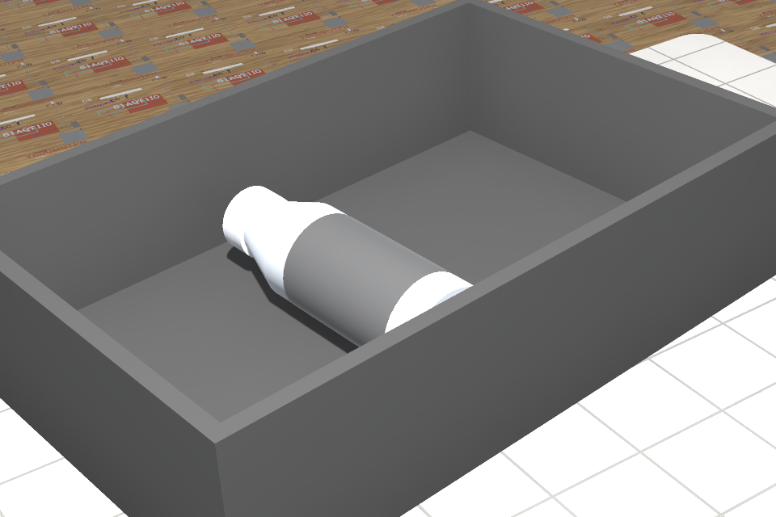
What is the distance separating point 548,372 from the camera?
0.52 m

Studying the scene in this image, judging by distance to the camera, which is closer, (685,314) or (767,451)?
(767,451)

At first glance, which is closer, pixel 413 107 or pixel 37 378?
pixel 37 378

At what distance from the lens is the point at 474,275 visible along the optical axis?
0.62 meters

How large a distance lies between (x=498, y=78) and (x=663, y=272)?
0.624 feet

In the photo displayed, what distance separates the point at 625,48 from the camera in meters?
2.57

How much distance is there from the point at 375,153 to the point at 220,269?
111 millimetres

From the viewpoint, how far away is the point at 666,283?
556 mm

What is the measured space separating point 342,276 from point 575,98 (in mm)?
178

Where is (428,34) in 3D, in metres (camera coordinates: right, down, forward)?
(0.020, -0.111, 0.690)

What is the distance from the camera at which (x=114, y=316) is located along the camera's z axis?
1.984 feet

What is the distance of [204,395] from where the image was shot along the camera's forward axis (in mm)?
555

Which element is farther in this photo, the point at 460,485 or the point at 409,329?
the point at 460,485

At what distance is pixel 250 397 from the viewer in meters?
0.55

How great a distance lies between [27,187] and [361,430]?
19.5 cm

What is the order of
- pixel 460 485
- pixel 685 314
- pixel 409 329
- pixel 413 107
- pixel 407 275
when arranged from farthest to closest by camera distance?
pixel 413 107 → pixel 685 314 → pixel 407 275 → pixel 460 485 → pixel 409 329

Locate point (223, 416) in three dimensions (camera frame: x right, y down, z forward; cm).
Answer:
(-6.4, 6.2, 54.3)

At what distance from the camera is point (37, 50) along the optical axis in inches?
105.25

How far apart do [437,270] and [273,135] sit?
0.457ft

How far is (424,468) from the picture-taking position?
0.49m

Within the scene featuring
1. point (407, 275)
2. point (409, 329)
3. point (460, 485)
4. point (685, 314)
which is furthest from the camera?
point (685, 314)

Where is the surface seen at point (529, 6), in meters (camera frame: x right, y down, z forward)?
(0.280, -0.501, 2.759)

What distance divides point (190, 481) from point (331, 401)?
5.2 cm
